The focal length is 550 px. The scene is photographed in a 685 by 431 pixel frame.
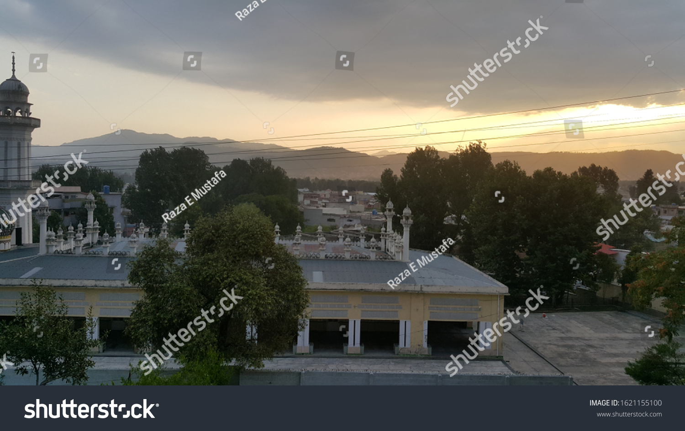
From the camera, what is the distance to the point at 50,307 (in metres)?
14.4

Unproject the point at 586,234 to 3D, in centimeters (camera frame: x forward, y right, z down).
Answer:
(3375, 1495, 117)

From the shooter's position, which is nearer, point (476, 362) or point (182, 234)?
point (476, 362)

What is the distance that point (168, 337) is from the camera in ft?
52.1

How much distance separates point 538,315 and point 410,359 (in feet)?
41.8

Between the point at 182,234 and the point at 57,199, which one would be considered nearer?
the point at 182,234

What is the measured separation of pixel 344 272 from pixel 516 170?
20.6 meters

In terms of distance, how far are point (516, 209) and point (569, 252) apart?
446cm

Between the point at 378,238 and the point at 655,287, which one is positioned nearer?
the point at 655,287

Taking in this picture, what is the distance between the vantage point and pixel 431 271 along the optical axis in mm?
25656

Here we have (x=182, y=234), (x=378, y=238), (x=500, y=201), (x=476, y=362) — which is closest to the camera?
(x=476, y=362)

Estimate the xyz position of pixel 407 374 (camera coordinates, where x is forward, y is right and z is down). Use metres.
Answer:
(18.14, 2.14, 5.23)

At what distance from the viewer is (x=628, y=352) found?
2498 centimetres

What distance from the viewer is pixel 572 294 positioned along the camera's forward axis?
130ft

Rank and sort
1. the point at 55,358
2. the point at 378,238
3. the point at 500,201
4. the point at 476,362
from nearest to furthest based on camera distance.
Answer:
the point at 55,358, the point at 476,362, the point at 500,201, the point at 378,238

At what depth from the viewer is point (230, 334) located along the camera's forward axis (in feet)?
56.3

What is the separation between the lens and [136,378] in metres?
18.9

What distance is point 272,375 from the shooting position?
58.6ft

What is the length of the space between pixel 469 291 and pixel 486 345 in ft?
8.00

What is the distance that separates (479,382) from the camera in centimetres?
1816

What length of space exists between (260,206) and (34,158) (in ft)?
86.6

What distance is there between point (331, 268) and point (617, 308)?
65.9 feet

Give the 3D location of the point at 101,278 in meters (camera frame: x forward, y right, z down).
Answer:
(23.28, -10.19, 2.68)
